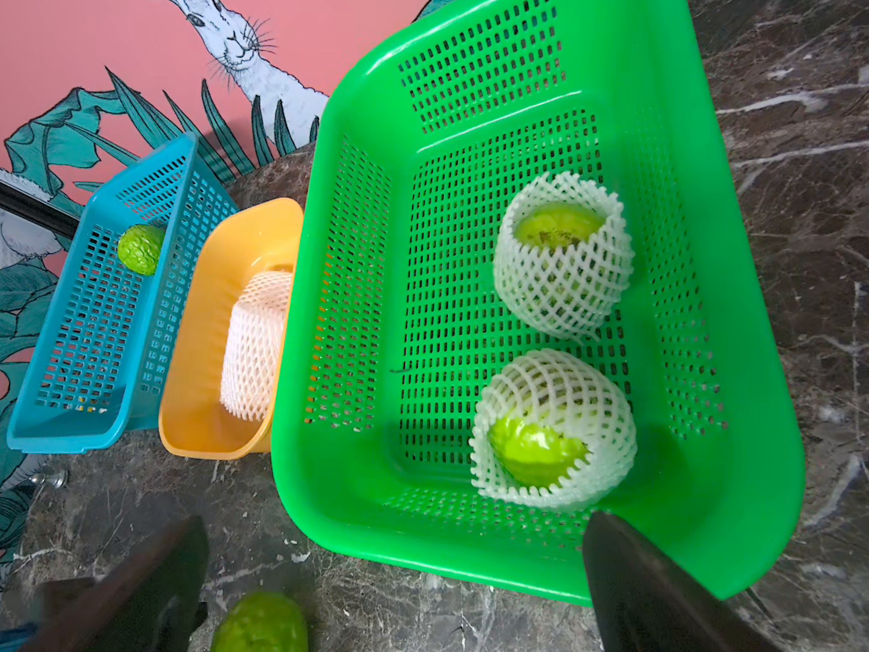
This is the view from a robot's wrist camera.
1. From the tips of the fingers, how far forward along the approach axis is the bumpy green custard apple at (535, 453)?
Approx. 7.9 cm.
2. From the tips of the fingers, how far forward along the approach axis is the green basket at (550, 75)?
Approx. 32.2 cm.
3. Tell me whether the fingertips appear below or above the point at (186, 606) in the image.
The fingertips appear above the point at (186, 606) in the image.
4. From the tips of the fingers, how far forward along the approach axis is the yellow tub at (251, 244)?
Approx. 39.8 cm.
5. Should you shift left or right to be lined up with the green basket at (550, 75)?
For the green basket at (550, 75), it's right.
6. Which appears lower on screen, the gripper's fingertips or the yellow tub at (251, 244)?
The gripper's fingertips are lower in the image.
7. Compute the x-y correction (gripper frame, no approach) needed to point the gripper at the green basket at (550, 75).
Aligning the claw with the green basket at (550, 75) in the gripper's own frame takes 13.5 cm right and 11.0 cm up.
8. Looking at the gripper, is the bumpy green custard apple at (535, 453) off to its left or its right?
That's right.
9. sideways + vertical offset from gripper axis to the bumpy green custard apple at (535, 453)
To center the bumpy green custard apple at (535, 453) on the tool axis, the gripper moves 6.9 cm right and 5.1 cm down.
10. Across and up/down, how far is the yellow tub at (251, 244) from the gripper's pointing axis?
To line the gripper up with the yellow tub at (251, 244) in its own frame, it should move 17.0 cm left and 5.2 cm down.
